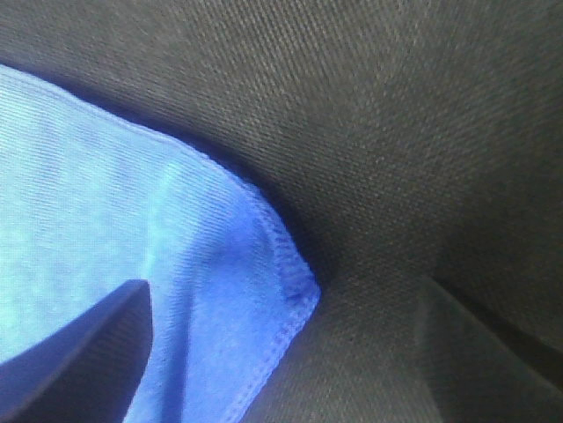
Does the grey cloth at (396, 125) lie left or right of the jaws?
right

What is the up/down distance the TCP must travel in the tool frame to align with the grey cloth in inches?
Nudge it 1.9 inches up.

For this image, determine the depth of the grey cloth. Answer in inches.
4.4 inches or so.

